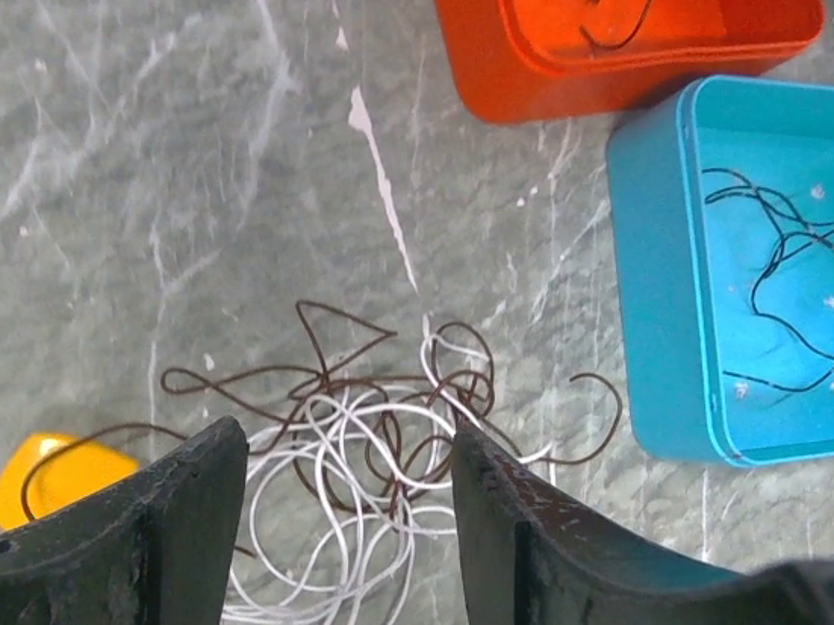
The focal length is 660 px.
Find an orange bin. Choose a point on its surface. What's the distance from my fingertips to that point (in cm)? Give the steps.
Where the fingertips would meet: pixel (346, 430), depth: about 14.9 cm
Orange bin: pixel (591, 35), depth: about 35.1 cm
Forward = object depth - fingertip depth = 35.1 - 14.9 = 20.2 cm
Right of the fingertips: about 12.4 cm
Down from the fingertips: about -18.9 cm
Straight-line distance = sqrt(forward^2 + right^2 + down^2) = sqrt(20.2^2 + 12.4^2 + (-18.9)^2) = 30.3 cm
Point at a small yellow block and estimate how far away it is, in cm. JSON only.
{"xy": [93, 466], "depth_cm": 24.2}
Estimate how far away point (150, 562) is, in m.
0.085
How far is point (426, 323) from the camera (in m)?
0.311
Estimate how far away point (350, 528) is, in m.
0.290
